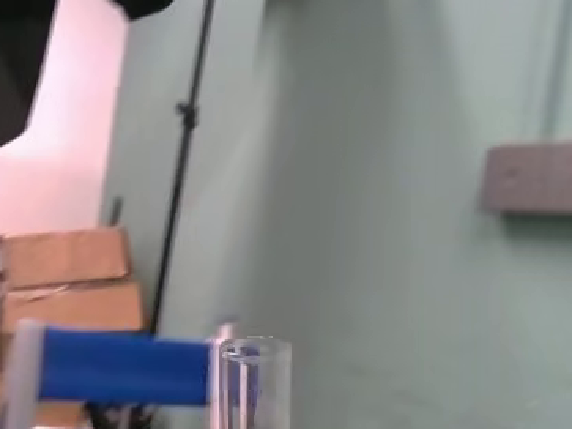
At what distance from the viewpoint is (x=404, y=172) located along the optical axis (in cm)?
106.5

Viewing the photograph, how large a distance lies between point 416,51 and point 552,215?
0.407m

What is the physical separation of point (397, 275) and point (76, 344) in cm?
59.0

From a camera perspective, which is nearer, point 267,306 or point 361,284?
point 361,284

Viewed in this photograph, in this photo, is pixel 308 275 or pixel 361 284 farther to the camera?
pixel 308 275

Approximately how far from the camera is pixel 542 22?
89.2cm

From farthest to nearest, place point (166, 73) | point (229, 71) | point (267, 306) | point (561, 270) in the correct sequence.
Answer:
point (166, 73) > point (229, 71) > point (267, 306) > point (561, 270)

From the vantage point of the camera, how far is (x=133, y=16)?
1212 millimetres

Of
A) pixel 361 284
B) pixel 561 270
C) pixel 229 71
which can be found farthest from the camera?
pixel 229 71

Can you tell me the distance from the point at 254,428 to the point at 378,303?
0.934 meters

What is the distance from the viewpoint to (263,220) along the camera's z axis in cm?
143.0

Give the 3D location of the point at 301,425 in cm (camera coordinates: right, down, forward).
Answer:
(3.0, 40.6, 117.6)

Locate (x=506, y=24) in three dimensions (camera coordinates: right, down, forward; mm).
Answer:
(309, -266, 944)

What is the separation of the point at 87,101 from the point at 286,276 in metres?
1.775

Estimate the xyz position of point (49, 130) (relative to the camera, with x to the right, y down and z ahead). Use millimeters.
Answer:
(-1026, -367, 2639)

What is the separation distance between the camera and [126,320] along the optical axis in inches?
70.52

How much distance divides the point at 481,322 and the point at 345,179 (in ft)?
1.376

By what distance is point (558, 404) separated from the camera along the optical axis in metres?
0.757

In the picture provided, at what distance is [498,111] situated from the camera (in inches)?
36.43

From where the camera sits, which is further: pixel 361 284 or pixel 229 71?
pixel 229 71

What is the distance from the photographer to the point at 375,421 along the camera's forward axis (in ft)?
3.307

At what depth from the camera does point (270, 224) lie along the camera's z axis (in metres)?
1.406

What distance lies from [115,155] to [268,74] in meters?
1.301
